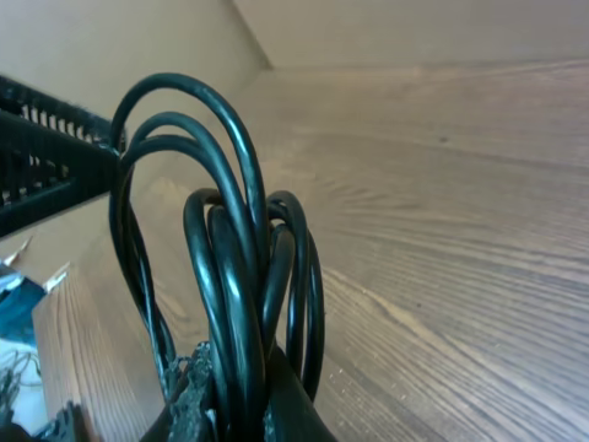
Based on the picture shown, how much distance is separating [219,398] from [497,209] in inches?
16.57

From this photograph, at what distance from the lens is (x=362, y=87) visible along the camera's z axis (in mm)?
716

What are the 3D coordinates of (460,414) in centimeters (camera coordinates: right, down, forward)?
(12.9, 15.1, 32.5)

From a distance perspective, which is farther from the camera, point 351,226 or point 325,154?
point 325,154

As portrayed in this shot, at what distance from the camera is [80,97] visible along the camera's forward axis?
79.4 cm

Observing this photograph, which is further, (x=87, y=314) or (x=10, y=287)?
(x=10, y=287)

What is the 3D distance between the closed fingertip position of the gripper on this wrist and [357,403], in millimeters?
310

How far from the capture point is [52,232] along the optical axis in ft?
2.692

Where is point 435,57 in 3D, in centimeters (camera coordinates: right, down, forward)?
(21.4, -25.2, 63.4)

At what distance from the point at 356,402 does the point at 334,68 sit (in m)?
0.655

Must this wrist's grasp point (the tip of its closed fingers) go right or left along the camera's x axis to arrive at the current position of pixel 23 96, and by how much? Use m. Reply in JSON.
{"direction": "left", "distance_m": 0.130}

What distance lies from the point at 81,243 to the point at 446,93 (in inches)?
31.06

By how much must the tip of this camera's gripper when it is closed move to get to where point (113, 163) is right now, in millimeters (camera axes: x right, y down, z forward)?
(-52, -54, 36)

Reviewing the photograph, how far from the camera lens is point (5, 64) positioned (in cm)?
69.9

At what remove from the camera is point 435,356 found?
14.24 inches

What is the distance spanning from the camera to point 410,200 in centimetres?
49.2

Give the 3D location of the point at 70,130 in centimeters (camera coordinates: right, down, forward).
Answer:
(-12.6, -5.1, 21.1)

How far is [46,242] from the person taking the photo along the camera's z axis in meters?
0.818

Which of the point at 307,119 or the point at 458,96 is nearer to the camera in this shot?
the point at 458,96

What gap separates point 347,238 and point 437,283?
12.8 cm

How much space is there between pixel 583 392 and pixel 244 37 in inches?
37.39

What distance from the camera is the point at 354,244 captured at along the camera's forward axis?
0.491 metres

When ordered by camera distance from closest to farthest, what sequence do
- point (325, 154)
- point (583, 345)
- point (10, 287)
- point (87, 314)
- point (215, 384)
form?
point (215, 384) → point (583, 345) → point (325, 154) → point (87, 314) → point (10, 287)

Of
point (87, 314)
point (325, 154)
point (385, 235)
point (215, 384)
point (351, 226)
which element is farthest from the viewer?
point (87, 314)

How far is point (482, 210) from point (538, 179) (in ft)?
0.194

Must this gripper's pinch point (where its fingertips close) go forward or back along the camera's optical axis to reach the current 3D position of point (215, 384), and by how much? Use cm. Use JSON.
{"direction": "back", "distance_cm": 2.1}

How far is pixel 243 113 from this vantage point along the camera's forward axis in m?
0.908
